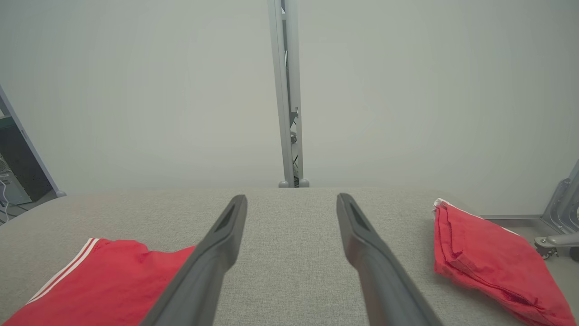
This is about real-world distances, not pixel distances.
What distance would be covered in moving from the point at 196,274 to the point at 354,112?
72.6 cm

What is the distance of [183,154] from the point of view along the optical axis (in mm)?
809

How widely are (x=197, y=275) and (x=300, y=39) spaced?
0.72 m

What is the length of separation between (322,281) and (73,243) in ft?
1.52

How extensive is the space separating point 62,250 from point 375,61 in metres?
0.86

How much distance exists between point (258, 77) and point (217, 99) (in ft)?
0.50

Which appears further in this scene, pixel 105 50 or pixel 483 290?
pixel 105 50

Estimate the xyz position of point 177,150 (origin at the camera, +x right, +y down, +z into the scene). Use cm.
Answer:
(-39.9, -11.0, 80.3)

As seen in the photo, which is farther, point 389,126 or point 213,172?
point 213,172

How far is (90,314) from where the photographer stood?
0.781 feet

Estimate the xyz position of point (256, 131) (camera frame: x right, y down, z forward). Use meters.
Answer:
(-0.108, -0.169, 0.759)

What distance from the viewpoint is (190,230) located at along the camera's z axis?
0.40 meters

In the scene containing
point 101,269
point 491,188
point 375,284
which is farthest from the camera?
point 491,188

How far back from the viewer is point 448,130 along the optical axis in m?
0.70

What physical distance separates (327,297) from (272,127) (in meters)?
0.59

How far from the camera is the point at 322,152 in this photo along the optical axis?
0.78m

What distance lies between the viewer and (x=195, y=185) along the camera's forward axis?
2.814 feet

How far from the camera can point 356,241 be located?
80 mm

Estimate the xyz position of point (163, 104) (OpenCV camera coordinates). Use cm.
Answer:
(-41.7, -25.5, 73.8)

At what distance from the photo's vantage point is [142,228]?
41.8 cm

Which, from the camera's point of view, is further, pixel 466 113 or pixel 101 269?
pixel 466 113

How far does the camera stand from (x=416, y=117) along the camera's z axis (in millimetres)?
695

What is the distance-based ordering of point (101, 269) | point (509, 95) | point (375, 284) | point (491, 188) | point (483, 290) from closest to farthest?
point (375, 284), point (483, 290), point (101, 269), point (509, 95), point (491, 188)
